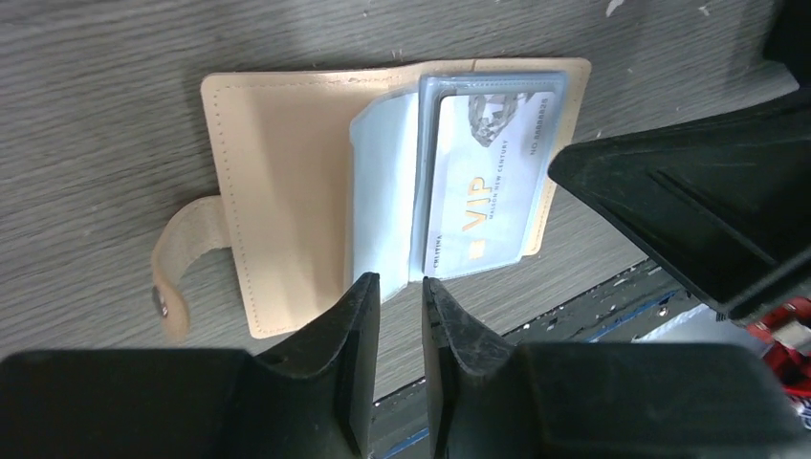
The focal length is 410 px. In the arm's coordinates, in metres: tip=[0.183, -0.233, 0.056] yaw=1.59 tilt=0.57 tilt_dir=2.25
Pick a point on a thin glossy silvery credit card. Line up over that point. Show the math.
Thin glossy silvery credit card: at (496, 126)
Where the gripper would land: (370, 246)
Gap right in the image ≈ 0.056 m
Gap up in the image ≈ 0.043 m
Image right, in the arm's axes = (cos(yaw), sin(yaw)) = (cos(1.59), sin(1.59)) = (-0.019, 1.000)
Image up, in the arm's axes = (-sin(yaw), cos(yaw)) = (-1.000, -0.019)
Move = gap right × image right + gap up × image up = 0.056 × (-0.019, 1.000) + 0.043 × (-1.000, -0.019) = (-0.044, 0.055) m
Goal = tip + move = (0.183, -0.233) + (-0.044, 0.055) = (0.139, -0.178) m
Distance to move = √((-0.044)² + 0.055²) = 0.070 m
Already lined up (within 0.02 m)? 0.070 ≥ 0.02, so no
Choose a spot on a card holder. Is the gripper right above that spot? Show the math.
Card holder: at (279, 114)
Where the gripper would land: (370, 246)
Gap right in the image ≈ -0.028 m
Gap up in the image ≈ 0.058 m
Image right, in the arm's axes = (cos(yaw), sin(yaw)) = (cos(1.59), sin(1.59)) = (-0.019, 1.000)
Image up, in the arm's axes = (-sin(yaw), cos(yaw)) = (-1.000, -0.019)
Move = gap right × image right + gap up × image up = -0.028 × (-0.019, 1.000) + 0.058 × (-1.000, -0.019) = (-0.057, -0.029) m
Goal = tip + move = (0.183, -0.233) + (-0.057, -0.029) = (0.126, -0.262) m
Distance to move = √((-0.057)² + (-0.029)²) = 0.064 m
Lined up (within 0.02 m)? 0.064 ≥ 0.02, so no
